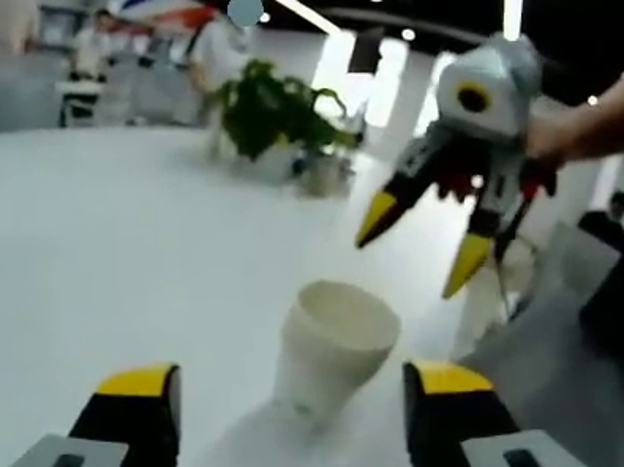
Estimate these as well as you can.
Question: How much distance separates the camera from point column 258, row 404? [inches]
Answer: Roughly 9.7 inches from the viewpoint.

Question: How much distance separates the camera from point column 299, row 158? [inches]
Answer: Roughly 35.5 inches from the viewpoint.

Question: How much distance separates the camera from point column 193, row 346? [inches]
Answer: Roughly 11.2 inches from the viewpoint.

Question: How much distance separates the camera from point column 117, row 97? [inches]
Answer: Roughly 77.0 inches from the viewpoint.

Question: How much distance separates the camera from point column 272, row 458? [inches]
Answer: Roughly 8.0 inches from the viewpoint.

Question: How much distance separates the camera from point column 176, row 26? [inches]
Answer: Roughly 174.8 inches from the viewpoint.

